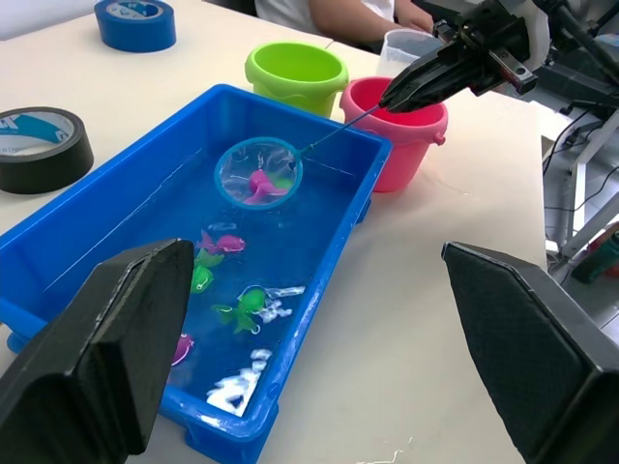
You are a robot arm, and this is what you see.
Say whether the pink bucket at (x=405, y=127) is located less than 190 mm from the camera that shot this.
nope
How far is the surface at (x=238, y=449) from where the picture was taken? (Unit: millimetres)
The depth is 205 mm.
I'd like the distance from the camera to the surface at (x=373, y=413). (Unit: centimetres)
Estimated at 26.0 cm.
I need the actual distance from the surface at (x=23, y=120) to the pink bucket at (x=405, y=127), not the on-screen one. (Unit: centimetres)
Close to 38.2 cm.
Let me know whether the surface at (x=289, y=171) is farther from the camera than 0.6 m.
nope
